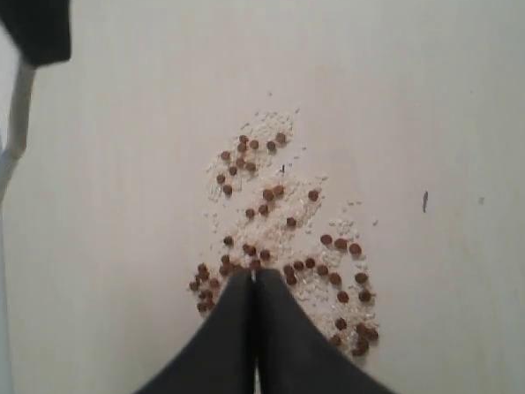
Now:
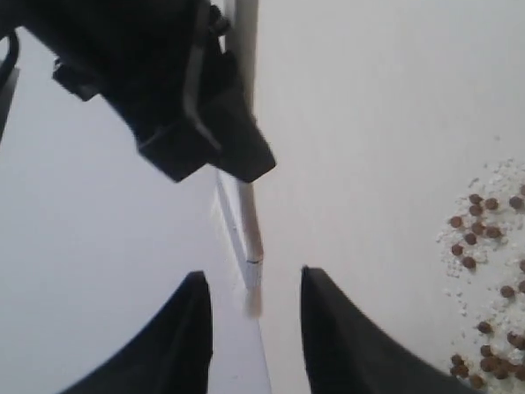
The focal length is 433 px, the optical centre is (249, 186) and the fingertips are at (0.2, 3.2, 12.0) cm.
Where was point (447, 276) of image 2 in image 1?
[208, 200]
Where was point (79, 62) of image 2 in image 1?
out of view
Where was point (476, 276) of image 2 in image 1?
[230, 201]
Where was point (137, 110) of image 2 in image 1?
out of view
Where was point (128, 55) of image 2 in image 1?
out of view
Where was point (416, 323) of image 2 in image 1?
[174, 240]
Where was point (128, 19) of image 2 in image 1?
out of view
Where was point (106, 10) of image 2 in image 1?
out of view
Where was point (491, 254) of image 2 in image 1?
[244, 184]
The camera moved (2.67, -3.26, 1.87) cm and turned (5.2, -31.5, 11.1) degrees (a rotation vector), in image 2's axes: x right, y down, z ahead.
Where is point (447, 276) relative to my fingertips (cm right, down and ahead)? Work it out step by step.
Same point in image 1: (208, 200)
Lens distortion: small
With the camera's turn undone = (208, 200) rotated by (-5.2, 31.5, -11.1) degrees = (469, 227)
Parallax in y = 227 - 276 = -49 px
Pixels from centre = 227 - 186 = 41 px
Depth = (focal length · move down - pixels from centre · move ahead) / parallax = (433 · (-3.26) - 41 · 1.87) / (-49) = (-1411.58 - 76.67) / (-49) = -1488.25 / (-49) = 30.4 cm
Right of the camera ≈ 13.7 cm
Down from the camera ≈ 6.3 cm
Offset = (right, down, depth) - fingertips = (13.7, 6.3, 30.4) - (0.2, 3.2, 12.0) = (13.5, 3.1, 18.4) cm
Between the fingers? no
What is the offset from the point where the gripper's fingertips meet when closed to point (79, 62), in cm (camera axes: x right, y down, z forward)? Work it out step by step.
Same point in image 1: out of view, so can't triangulate
Depth by eye ≈ 14.7 cm
Right of the camera = (x - centre x) · depth / focal length = (79 - 249) · 14.7 / 433 = -5.8 cm
Down from the camera = (y - centre y) · depth / focal length = (62 - 186) · 14.7 / 433 = -4.2 cm
Offset = (right, down, depth) - fingertips = (-5.8, -4.2, 14.7) - (0.2, 3.2, 12.0) = (-6.0, -7.4, 2.7) cm
Between the fingers? no
